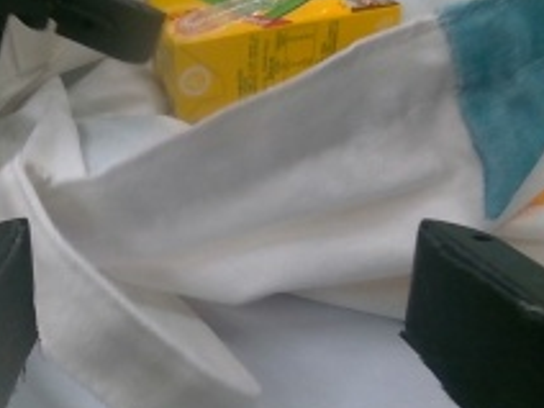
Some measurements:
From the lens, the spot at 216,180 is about 0.16 m away.
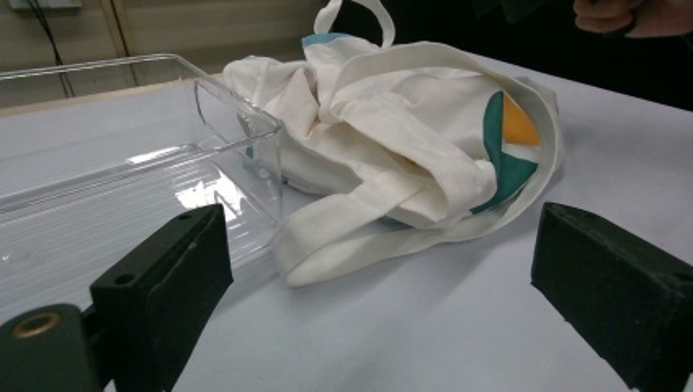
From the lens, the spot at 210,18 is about 1.42 m away.
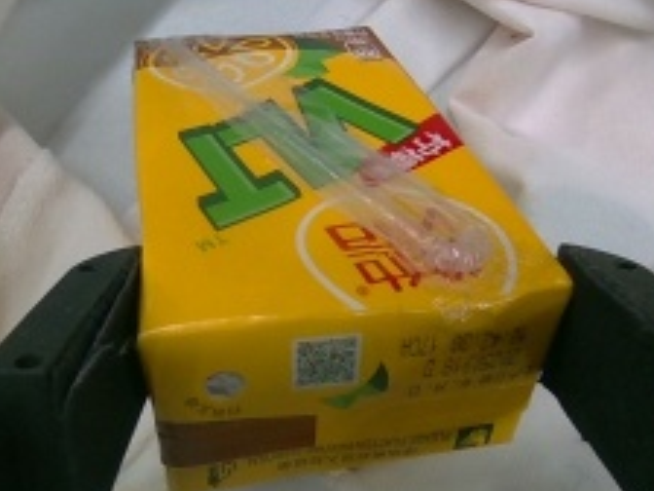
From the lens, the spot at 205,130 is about 0.12 m away.
